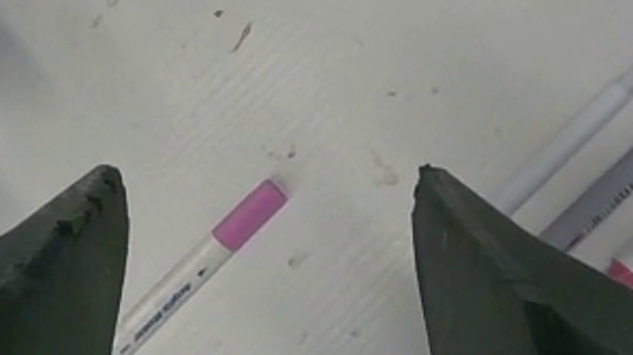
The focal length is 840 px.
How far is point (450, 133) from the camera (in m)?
0.324
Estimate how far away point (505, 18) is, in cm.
32.9
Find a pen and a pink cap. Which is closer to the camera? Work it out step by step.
Pen: pixel (629, 172), depth: about 29.4 cm
Pink cap: pixel (264, 199), depth: about 33.5 cm
Depths: 29.4 < 33.5
Closer to the camera: pen
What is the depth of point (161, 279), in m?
0.344
